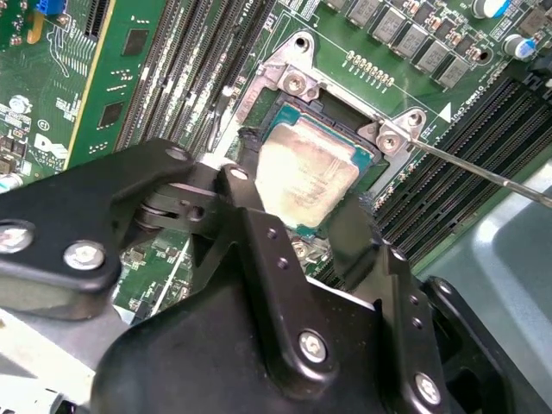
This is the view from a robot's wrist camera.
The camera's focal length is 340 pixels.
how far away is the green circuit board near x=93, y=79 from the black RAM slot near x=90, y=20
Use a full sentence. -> The straight-line distance between the black RAM slot near x=90, y=20 and the green circuit board near x=93, y=79 is 2.9 cm.
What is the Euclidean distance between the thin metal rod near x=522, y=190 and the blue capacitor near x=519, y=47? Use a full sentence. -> Measured in 3D, the distance from the thin metal rod near x=522, y=190 to the blue capacitor near x=519, y=47 is 5.8 cm.
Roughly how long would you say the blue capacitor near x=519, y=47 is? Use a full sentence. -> Measured end to end, the blue capacitor near x=519, y=47 is approximately 1.1 cm.
